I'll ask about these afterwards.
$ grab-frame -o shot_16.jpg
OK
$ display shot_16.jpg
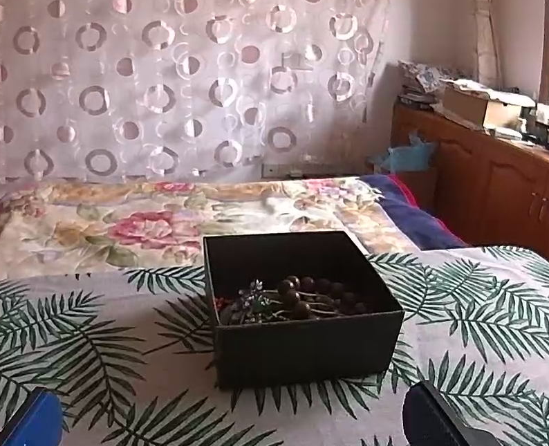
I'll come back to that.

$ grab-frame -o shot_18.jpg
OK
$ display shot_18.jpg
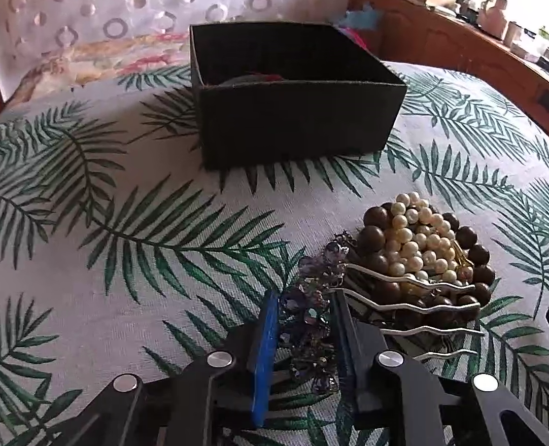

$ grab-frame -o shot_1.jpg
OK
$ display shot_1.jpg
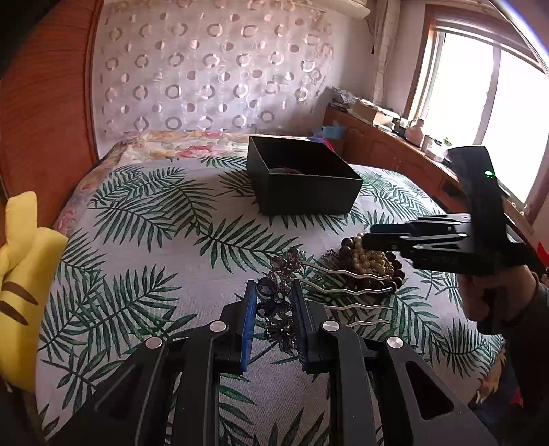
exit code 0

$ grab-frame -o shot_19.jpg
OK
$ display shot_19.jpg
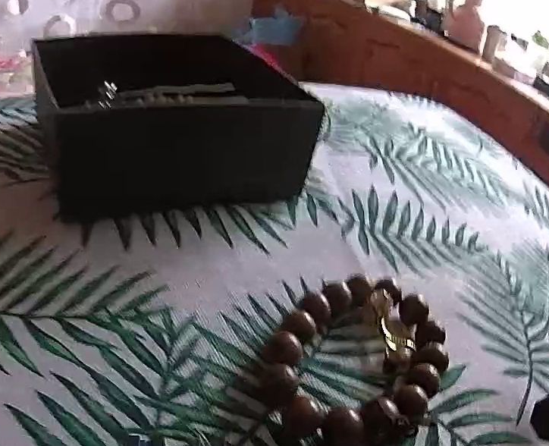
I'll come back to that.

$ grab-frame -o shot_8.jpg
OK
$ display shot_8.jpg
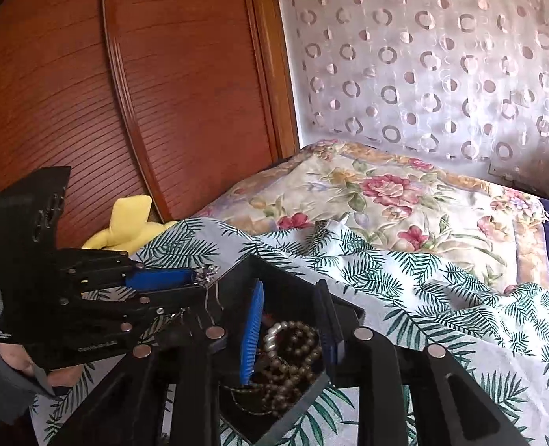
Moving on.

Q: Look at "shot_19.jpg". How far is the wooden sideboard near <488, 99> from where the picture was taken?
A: 1.33 m
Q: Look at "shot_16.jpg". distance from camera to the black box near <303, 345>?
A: 0.27 m
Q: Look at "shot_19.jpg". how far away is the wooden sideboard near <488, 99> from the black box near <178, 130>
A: 1.40 m
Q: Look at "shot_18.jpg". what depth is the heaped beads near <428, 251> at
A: 0.14 m
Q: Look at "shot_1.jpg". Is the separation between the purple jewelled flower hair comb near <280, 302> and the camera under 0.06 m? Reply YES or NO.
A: NO
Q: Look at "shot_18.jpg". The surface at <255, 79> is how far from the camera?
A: 0.22 m
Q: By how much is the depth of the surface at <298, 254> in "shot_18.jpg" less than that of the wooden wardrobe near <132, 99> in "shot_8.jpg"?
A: 0.51 m
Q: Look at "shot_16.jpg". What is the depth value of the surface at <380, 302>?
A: 0.30 m
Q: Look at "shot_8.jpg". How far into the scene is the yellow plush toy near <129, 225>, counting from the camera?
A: 0.57 m
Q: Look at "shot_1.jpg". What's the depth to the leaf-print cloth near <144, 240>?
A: 0.19 m
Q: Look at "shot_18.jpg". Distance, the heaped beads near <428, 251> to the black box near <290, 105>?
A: 0.11 m
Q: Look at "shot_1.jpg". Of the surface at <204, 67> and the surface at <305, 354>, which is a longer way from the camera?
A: the surface at <204, 67>
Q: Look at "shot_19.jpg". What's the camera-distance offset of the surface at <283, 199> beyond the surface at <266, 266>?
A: 0.05 m
